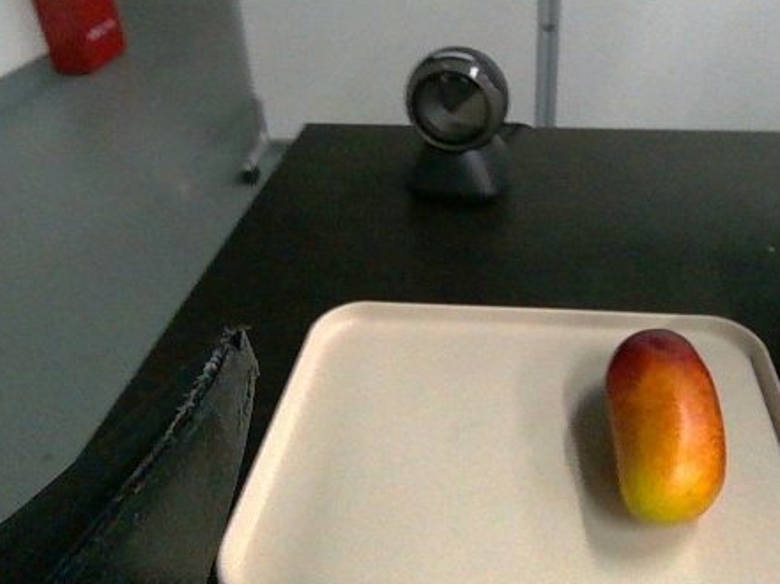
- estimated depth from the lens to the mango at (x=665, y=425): 35.3 cm.
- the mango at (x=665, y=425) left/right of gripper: Right.
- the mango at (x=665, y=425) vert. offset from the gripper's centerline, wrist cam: Down: 21.2 cm.
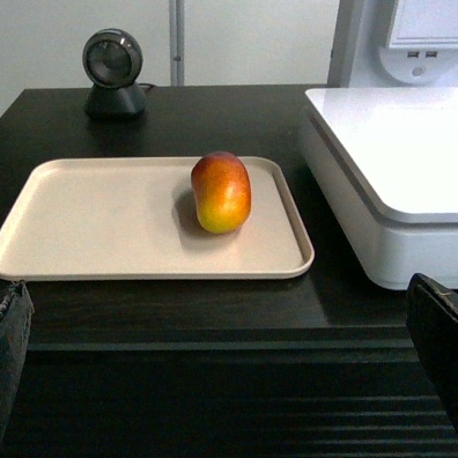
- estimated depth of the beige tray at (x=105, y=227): 48.2 cm.
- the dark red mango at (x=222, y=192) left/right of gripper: Right.
